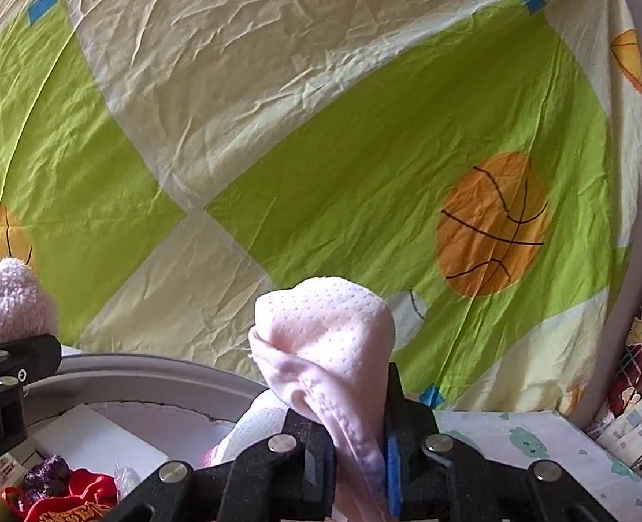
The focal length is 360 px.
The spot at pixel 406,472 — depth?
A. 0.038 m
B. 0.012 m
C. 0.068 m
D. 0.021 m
C. 0.068 m

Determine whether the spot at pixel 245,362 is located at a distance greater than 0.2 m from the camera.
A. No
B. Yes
B. Yes

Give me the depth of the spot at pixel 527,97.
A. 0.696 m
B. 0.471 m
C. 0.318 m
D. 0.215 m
C. 0.318 m

